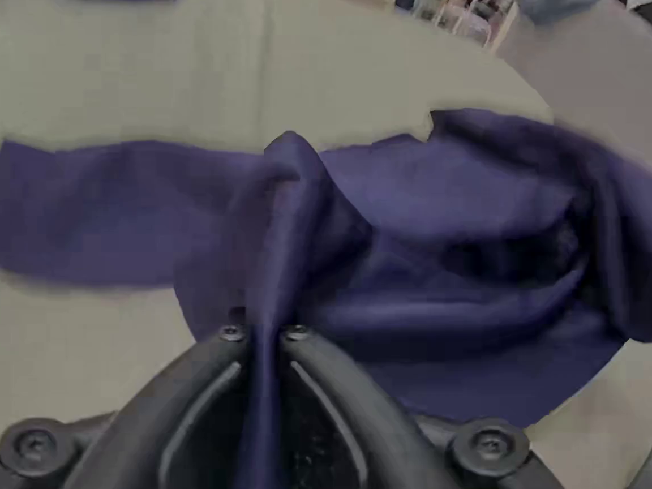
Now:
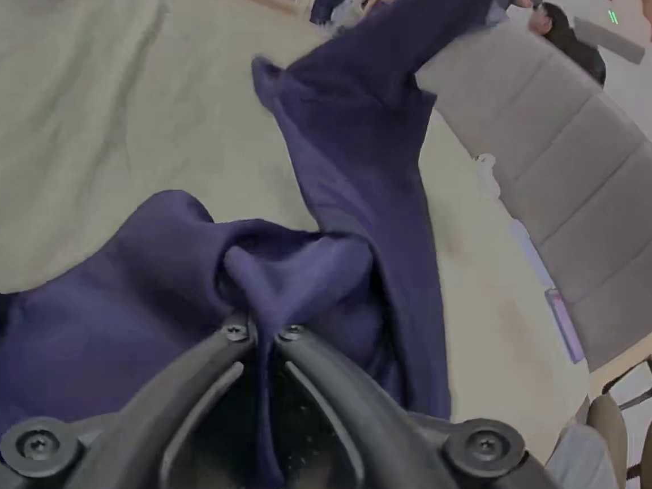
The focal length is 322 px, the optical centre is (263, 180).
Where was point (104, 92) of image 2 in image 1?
[238, 104]
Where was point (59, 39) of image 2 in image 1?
[174, 50]
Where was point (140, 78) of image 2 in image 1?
[270, 87]
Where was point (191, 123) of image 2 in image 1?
[331, 133]
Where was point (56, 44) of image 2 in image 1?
[173, 56]
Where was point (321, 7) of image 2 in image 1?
out of view
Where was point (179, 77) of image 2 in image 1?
[307, 83]
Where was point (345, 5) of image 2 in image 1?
out of view
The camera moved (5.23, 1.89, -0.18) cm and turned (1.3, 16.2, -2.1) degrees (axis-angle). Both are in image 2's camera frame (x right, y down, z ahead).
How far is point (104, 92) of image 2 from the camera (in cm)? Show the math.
Same point in image 1: (238, 104)
Lens distortion: too large to triangulate
Depth by eye ≈ 29.0 cm
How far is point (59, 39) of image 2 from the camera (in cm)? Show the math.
Same point in image 1: (174, 50)
Lens distortion: too large to triangulate
Depth by eye ≈ 31.7 cm
